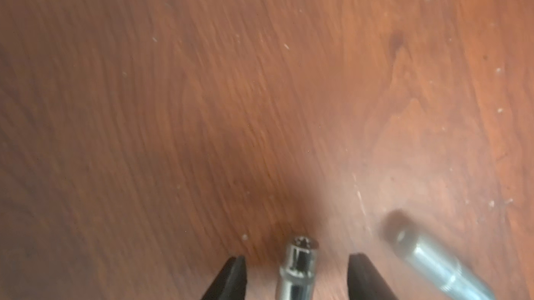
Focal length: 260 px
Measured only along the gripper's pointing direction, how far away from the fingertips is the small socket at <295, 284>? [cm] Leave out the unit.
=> 0.6
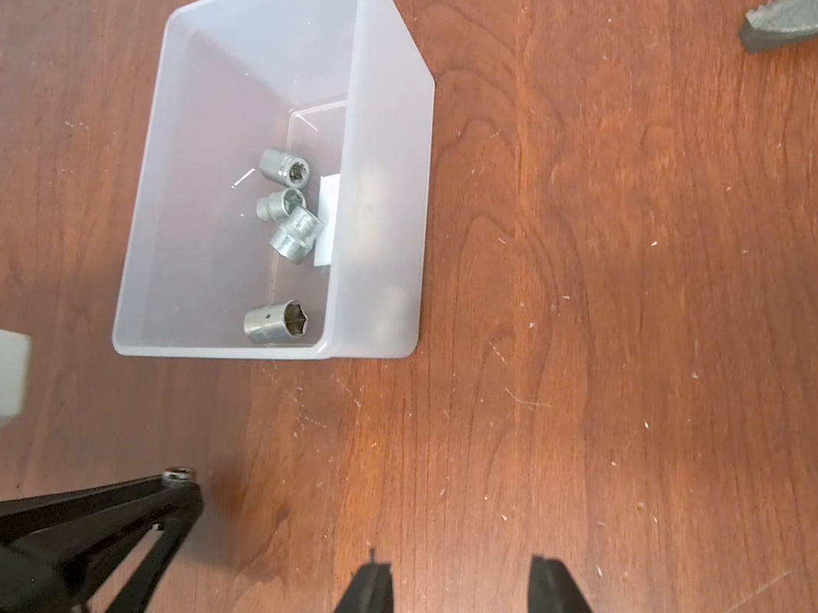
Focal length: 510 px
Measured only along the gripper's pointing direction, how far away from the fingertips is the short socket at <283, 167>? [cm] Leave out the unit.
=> 19.7
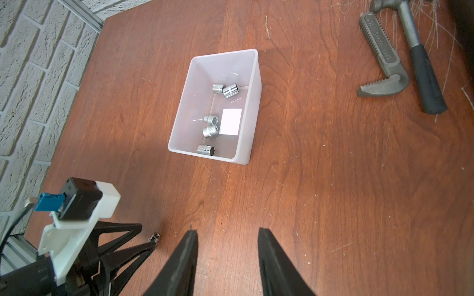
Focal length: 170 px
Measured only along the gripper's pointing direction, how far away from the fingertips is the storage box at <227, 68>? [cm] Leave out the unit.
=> 22.8
